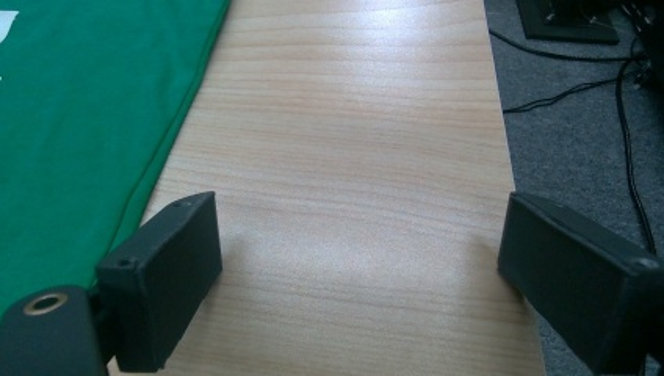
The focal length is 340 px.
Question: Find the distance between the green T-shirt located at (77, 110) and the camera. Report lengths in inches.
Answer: 5 inches.

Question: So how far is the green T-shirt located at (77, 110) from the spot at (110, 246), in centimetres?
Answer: 6 centimetres.

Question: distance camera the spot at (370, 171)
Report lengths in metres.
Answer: 0.12 metres.

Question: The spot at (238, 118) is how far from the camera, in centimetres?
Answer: 13 centimetres.

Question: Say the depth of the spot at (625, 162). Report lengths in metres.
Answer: 0.92 metres.

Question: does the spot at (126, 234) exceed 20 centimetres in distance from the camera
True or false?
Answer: False.

